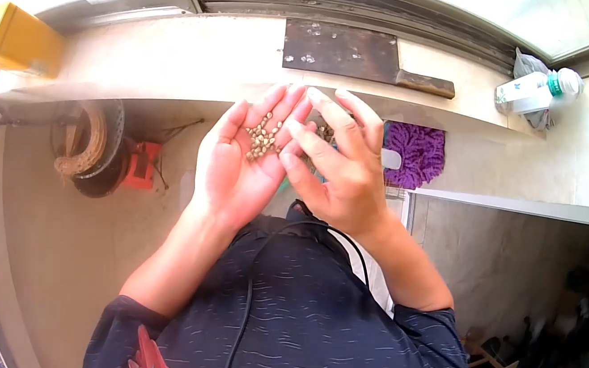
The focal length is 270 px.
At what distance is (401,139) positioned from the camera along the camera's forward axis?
88.4cm

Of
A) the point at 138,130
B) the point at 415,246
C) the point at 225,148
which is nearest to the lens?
the point at 225,148

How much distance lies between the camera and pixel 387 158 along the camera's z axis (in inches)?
36.09

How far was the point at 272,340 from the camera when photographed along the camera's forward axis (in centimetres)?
24.6

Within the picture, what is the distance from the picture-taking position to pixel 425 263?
325 millimetres

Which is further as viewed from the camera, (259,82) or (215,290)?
(259,82)

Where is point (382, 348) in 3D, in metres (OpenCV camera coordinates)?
(0.099, 0.177, 0.247)

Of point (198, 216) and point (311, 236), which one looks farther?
point (311, 236)

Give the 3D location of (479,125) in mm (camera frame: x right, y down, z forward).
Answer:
(582, -176, 698)

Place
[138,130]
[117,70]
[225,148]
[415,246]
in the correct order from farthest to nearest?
[138,130] > [117,70] > [415,246] > [225,148]

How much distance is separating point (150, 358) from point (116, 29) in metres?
0.53

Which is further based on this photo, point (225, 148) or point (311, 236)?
point (311, 236)

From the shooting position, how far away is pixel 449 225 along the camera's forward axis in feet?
5.48

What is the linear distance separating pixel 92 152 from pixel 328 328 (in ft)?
2.62

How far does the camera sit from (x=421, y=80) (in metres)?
0.40

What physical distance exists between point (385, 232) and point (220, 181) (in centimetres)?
18.8

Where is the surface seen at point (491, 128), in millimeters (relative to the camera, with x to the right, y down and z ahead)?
(587, -157, 642)

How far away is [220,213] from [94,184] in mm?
1098

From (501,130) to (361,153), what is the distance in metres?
0.65

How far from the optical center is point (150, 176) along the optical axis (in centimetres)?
137.1

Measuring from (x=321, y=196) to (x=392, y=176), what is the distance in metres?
0.75

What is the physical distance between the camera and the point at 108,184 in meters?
1.05

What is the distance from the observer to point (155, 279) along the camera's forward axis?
0.935 feet
